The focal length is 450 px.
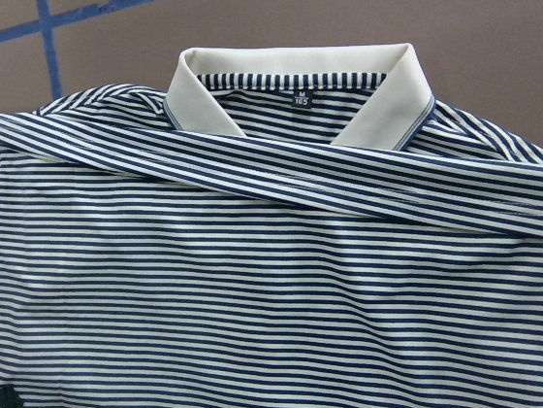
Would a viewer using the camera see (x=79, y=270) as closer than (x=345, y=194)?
No

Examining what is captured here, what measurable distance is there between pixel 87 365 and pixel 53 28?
0.266 m

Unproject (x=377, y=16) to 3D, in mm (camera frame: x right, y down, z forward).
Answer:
(74, -132, 314)

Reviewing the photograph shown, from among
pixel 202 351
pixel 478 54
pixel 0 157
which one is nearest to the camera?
pixel 478 54

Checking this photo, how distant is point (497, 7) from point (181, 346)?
1.073 feet

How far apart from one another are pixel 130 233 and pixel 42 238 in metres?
0.075

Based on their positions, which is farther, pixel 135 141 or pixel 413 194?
pixel 135 141

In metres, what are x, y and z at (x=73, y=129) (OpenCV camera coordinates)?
(-0.154, -0.058, 0.346)

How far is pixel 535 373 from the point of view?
0.302 m

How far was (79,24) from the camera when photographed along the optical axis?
13.78 inches

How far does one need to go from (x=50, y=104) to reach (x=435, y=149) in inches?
11.63

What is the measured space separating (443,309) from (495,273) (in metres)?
0.042

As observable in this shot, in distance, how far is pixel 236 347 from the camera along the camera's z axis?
334mm

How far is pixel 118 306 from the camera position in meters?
0.345

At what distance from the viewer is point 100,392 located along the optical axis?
1.118 ft

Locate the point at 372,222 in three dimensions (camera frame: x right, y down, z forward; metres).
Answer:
(0.072, 0.013, 0.319)

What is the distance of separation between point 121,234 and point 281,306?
0.438ft

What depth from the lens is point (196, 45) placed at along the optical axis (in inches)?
13.19

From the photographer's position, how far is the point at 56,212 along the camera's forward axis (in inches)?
13.84

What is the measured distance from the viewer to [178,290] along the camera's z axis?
33.8cm

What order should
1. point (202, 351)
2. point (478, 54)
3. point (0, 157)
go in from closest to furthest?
point (478, 54)
point (202, 351)
point (0, 157)

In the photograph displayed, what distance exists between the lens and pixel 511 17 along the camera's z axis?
0.300m

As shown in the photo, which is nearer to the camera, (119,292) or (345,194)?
(345,194)
